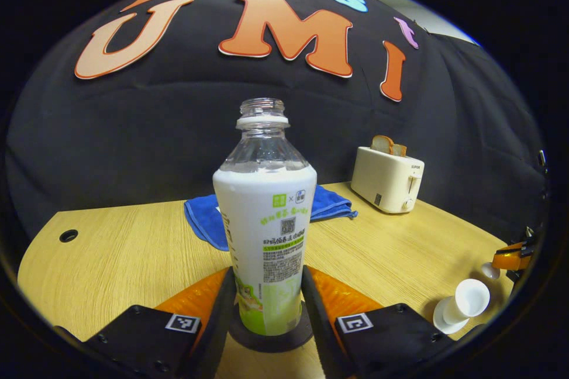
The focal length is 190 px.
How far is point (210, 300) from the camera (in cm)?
9.4
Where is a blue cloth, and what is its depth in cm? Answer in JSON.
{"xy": [330, 207], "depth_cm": 42.6}
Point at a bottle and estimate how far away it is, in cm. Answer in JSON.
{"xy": [265, 176], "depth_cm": 8.9}
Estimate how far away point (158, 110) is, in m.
0.33
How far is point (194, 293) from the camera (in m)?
0.10
